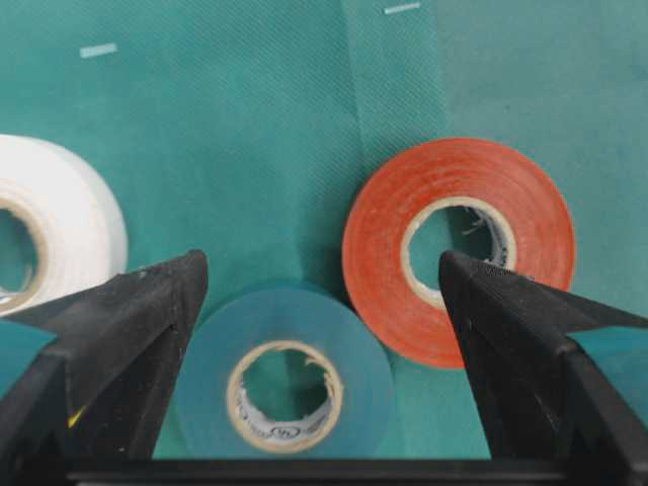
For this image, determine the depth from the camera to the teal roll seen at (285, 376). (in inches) Approx. 9 inches.
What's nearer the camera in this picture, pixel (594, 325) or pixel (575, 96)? Pixel (594, 325).
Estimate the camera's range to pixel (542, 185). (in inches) Approx. 8 inches.
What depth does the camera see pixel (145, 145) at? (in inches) Approx. 9 inches.
